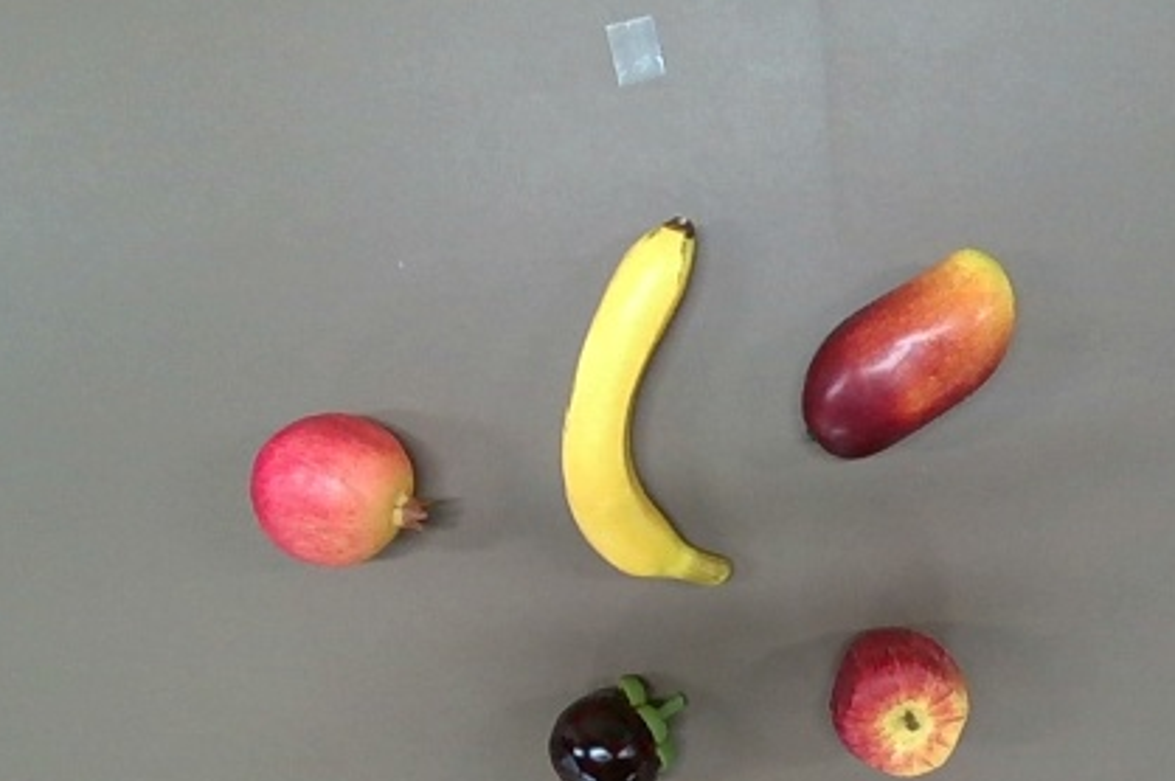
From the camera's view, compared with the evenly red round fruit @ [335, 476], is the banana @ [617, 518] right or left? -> right
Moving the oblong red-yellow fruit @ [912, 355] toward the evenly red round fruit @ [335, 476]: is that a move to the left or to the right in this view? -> left
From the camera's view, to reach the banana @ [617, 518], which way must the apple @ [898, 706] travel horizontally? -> left
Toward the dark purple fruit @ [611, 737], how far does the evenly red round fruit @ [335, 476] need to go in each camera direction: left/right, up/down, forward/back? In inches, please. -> right by 5.1 inches, down by 5.3 inches, forward by 1.5 inches
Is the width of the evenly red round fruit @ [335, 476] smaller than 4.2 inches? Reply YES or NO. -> YES
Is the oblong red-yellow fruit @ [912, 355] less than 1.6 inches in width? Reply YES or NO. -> NO
